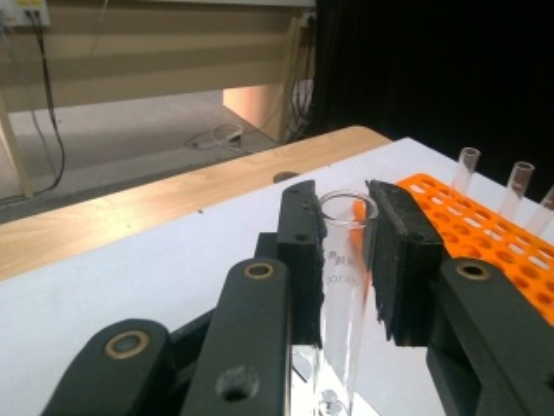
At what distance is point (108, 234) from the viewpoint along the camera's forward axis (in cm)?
39.4

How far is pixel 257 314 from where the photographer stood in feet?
0.202

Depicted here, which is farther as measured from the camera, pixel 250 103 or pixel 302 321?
pixel 250 103

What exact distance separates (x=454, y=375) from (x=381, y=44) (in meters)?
1.450

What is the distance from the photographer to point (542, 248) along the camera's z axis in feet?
1.108

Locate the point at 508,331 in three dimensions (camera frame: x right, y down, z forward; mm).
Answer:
(35, 19, 54)

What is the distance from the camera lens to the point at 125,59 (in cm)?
141.2

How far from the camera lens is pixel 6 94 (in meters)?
1.265

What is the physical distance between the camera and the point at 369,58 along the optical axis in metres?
1.366

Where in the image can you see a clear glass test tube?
(345,279)

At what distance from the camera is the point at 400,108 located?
4.383ft

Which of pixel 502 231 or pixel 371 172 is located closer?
pixel 502 231

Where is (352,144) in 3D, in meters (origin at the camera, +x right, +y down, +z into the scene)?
(0.128, -0.107, 0.628)

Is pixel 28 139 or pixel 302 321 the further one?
pixel 28 139

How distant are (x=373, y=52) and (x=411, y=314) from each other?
1.441 metres

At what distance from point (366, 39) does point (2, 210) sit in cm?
144.8

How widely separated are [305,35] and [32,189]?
1306 millimetres

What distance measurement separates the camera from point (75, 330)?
281mm
